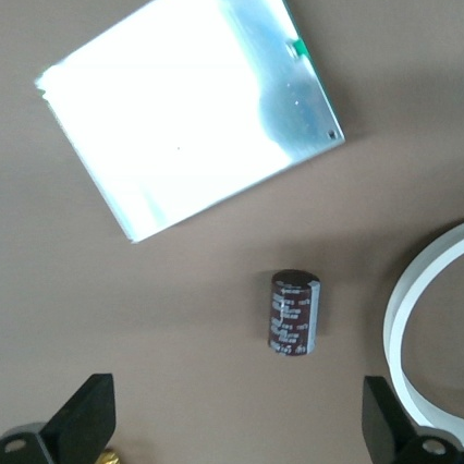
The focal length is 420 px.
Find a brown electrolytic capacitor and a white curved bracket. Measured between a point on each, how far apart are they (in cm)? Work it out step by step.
Brown electrolytic capacitor: at (294, 312), depth ≈ 25.0 cm
White curved bracket: at (402, 302), depth ≈ 24.4 cm
Offset across the image ≈ 6.2 cm
Depth offset = 25.0 - 24.4 = 0.6 cm
Distance = √(offset across the image² + depth offset²) = √(6.2² + 0.6²) = 6.2 cm
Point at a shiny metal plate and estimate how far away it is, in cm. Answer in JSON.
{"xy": [185, 104], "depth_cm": 21.2}
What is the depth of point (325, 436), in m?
0.31
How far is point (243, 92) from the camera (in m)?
0.21
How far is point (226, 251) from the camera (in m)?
0.27
